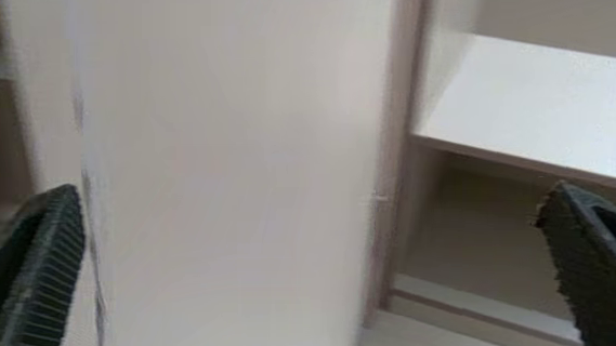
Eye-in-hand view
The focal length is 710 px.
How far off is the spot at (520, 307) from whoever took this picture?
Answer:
Around 53.4in.
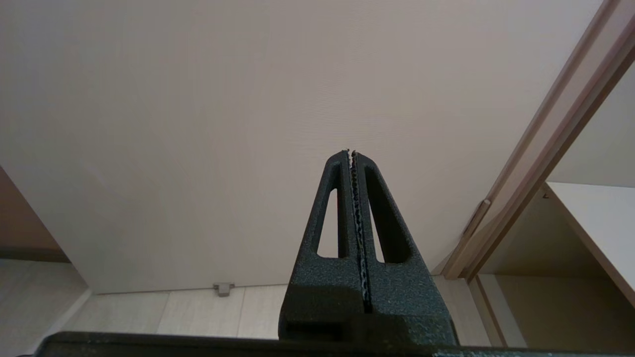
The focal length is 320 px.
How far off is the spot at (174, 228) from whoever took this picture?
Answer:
Around 27.0in.
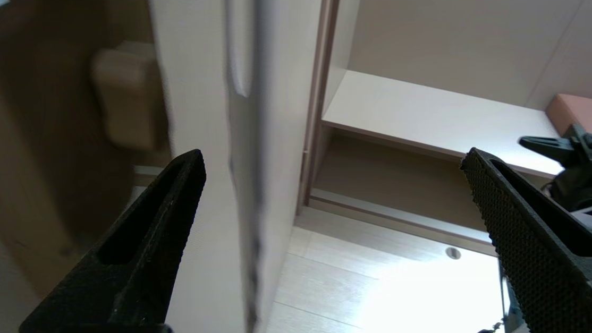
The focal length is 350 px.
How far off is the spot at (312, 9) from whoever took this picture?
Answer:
Around 30.7in.
